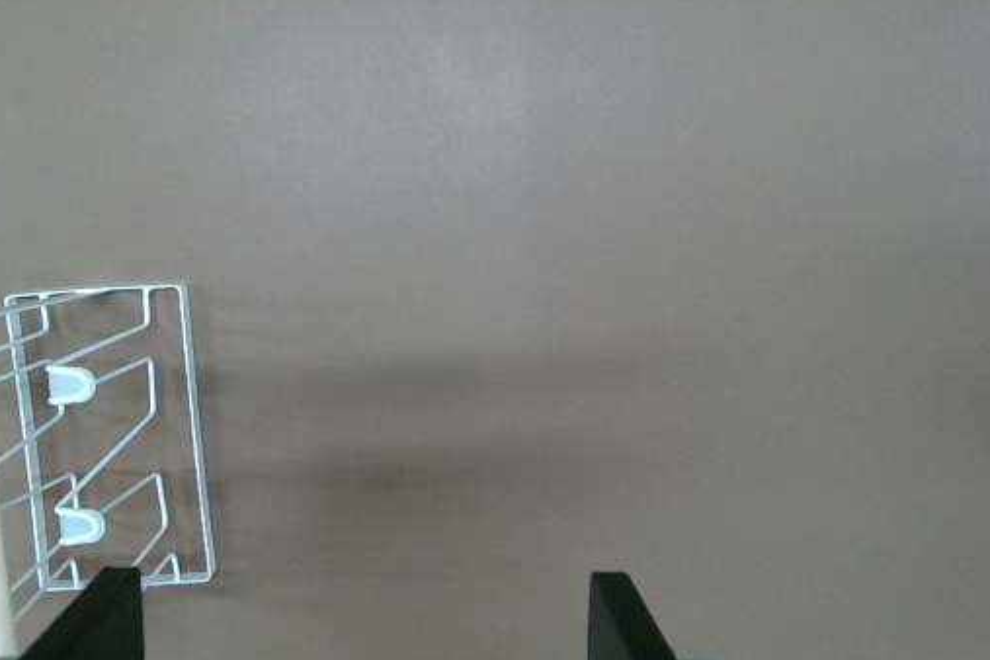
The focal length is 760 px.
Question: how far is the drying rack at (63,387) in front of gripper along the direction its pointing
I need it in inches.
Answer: 9.6 inches

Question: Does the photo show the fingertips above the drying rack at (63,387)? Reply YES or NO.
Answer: NO

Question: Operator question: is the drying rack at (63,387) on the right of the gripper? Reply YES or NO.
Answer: NO

